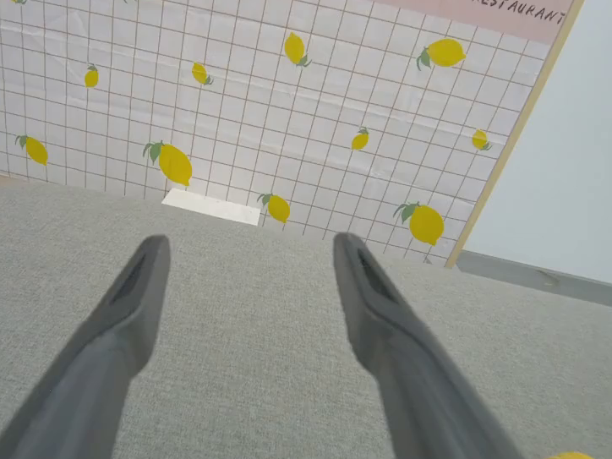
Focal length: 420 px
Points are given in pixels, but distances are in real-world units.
The distance of the spot at (x=262, y=361) from the spot at (x=605, y=167) is about 1.204 m.
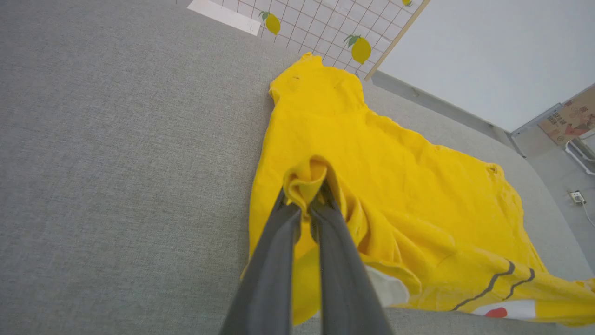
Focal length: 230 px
The distance of the spot at (x=63, y=20) from the spot at (x=525, y=205) is about 0.745 m.
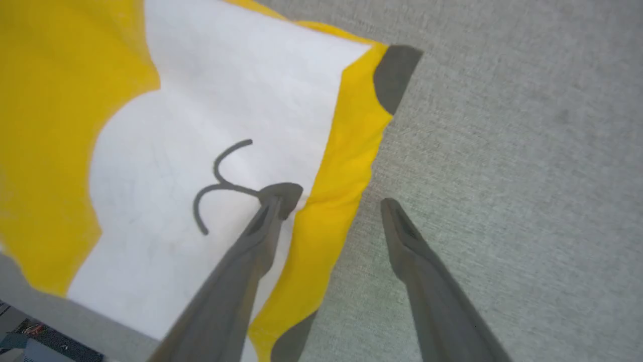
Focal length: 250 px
The distance of the spot at (x=468, y=48) from the spot at (x=499, y=53) is about 0.014 m.
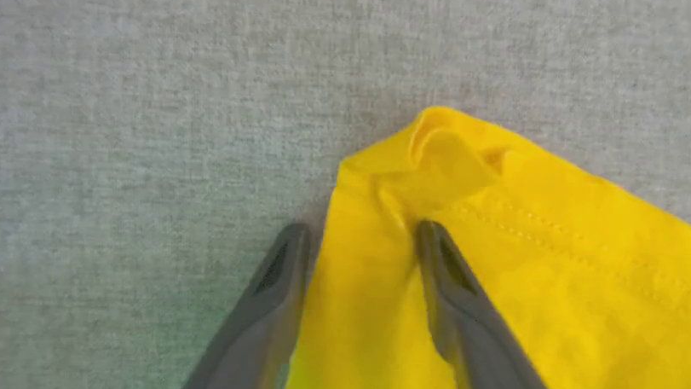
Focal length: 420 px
The distance of the spot at (x=595, y=8) from the spot at (x=582, y=316) is about 0.072 m.
